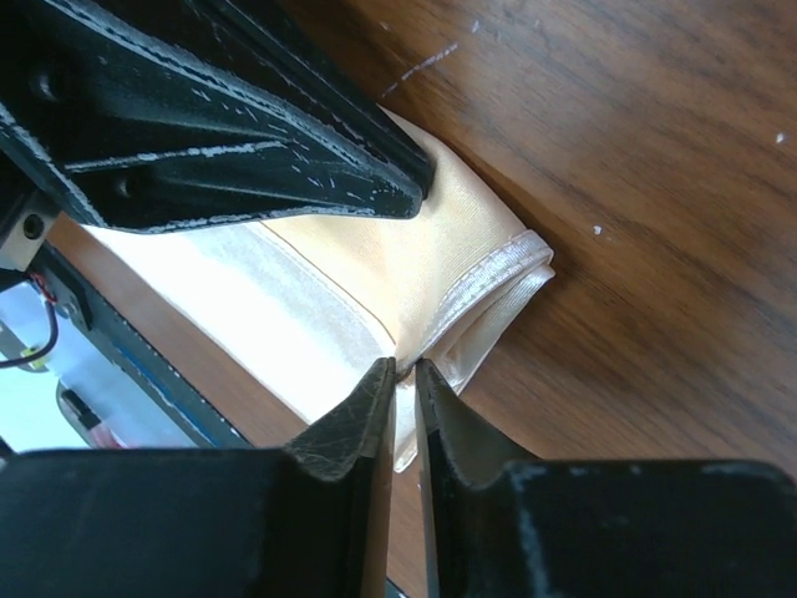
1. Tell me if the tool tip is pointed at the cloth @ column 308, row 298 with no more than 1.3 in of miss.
No.
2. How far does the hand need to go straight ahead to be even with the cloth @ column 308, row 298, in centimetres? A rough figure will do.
5
